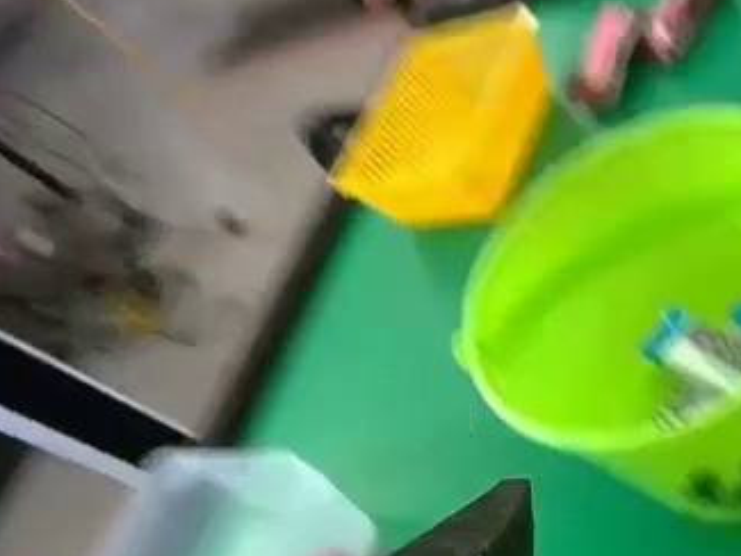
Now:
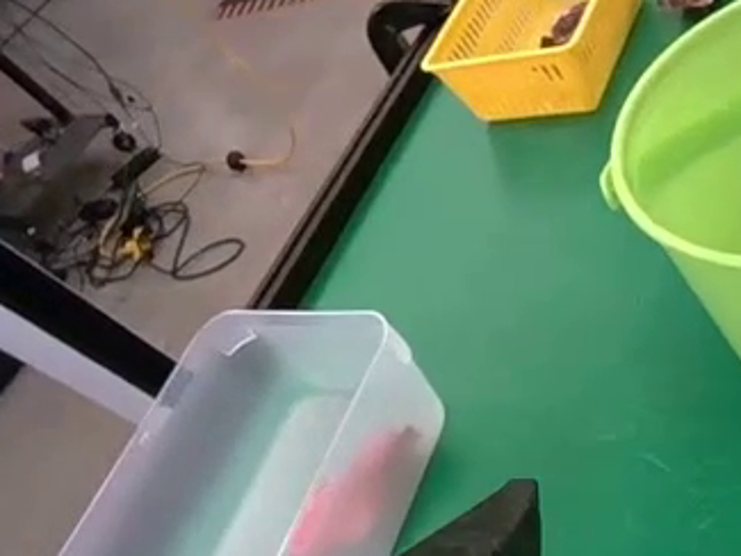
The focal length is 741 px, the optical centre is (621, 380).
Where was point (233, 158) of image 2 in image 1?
[230, 222]
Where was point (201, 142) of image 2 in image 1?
[199, 206]
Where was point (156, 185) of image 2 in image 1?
[158, 254]
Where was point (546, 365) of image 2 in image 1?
[463, 479]
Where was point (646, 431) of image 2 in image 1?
[550, 544]
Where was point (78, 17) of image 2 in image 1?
[68, 100]
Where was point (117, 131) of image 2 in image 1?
[114, 203]
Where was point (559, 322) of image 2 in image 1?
[475, 434]
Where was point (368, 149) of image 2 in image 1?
[304, 262]
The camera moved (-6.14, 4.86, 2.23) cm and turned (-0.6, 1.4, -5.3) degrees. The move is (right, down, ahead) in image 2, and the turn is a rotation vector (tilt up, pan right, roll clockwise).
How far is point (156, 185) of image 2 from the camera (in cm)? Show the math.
Same point in image 1: (158, 254)
Lens distortion: small
Corrected for the turn = (158, 254) rotated by (0.6, -1.4, 5.3) degrees = (146, 200)
Shift in y = 200 - 185 = 15 px
Pixels from centre = 200 - 380 = -180 px
Depth = (focal length * move down - pixels from centre * move ahead) / shift = (741 * 4.86 - (-180) * 2.23) / 15 = (3601.26 - (-401.4)) / 15 = 4002.66 / 15 = 266.8 cm
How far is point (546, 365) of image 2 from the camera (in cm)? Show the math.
Same point in image 1: (463, 479)
Lens distortion: small
Corrected for the turn = (463, 479) rotated by (0.6, -1.4, 5.3) degrees = (436, 456)
Shift in x = 436 - 546 = -110 px
Pixels from centre = 436 - 621 = -185 px
Depth = (focal length * move right - pixels from centre * move ahead) / shift = (741 * (-6.14) - (-185) * 2.23) / (-110) = (-4549.74 - (-412.55)) / (-110) = -4137.19 / (-110) = 37.6 cm
